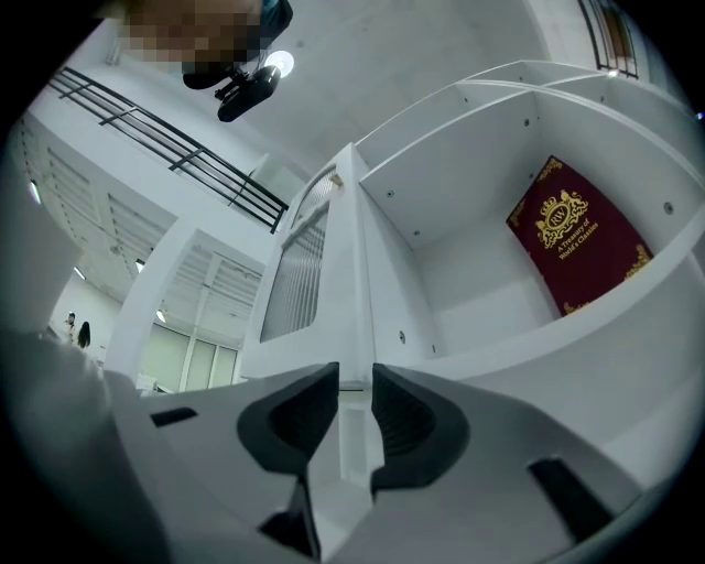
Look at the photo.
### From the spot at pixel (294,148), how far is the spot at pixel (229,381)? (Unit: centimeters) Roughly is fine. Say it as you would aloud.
seven hundred forty-three centimetres

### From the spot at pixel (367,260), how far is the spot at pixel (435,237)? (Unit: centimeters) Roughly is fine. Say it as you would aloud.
thirty-one centimetres

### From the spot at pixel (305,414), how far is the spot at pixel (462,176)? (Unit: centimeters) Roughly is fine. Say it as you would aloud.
forty-two centimetres

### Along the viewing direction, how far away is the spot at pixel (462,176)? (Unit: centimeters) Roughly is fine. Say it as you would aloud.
twenty-seven centimetres

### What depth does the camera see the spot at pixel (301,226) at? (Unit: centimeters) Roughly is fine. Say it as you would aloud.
thirty-six centimetres

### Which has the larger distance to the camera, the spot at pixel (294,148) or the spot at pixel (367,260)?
the spot at pixel (294,148)

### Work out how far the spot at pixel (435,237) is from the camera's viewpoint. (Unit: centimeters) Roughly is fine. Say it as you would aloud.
forty-one centimetres

